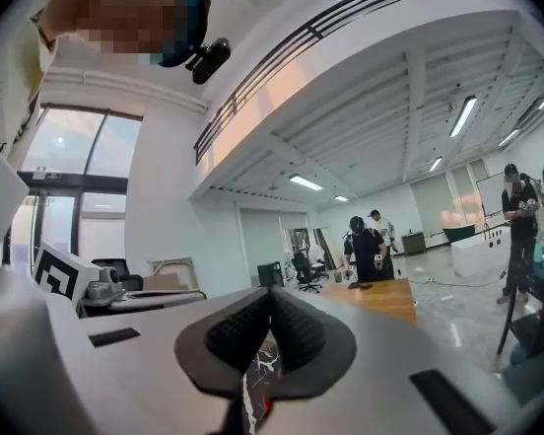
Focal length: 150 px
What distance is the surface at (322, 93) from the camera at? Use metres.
~1.122 metres

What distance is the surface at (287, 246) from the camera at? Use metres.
~5.210 metres

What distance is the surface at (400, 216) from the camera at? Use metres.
~4.694 metres

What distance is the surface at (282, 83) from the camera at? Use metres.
~1.203 metres

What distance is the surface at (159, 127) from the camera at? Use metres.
~2.585 metres

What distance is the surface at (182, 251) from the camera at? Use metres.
~2.621 metres

